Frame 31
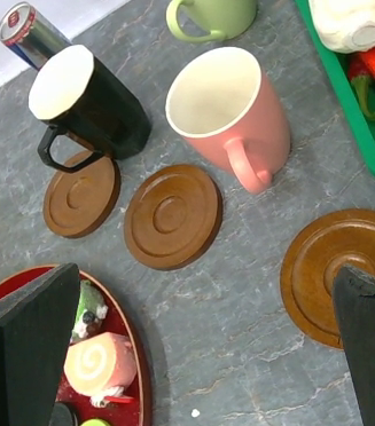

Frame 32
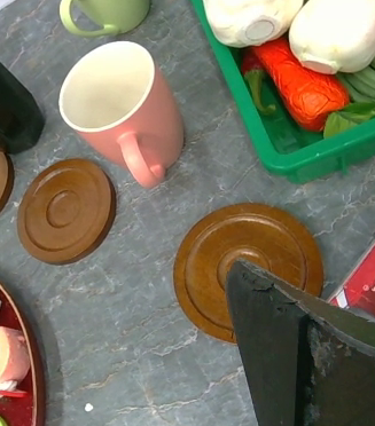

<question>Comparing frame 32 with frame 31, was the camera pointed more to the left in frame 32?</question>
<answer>no</answer>
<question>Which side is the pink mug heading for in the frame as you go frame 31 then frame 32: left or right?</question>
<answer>left</answer>
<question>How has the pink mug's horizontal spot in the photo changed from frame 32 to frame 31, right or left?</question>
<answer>right</answer>
